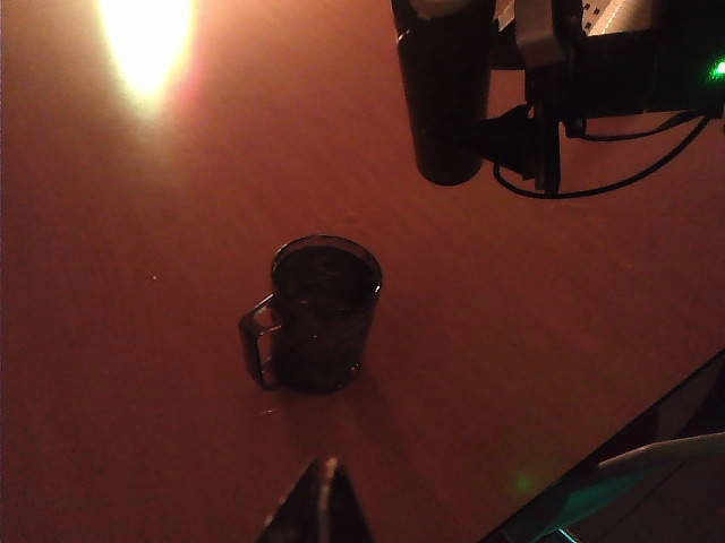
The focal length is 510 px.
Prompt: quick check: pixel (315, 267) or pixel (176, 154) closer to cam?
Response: pixel (315, 267)

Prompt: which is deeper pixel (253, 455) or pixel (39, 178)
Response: pixel (39, 178)

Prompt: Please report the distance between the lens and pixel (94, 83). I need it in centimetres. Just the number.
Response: 70

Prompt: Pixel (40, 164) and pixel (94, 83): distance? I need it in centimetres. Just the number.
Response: 20

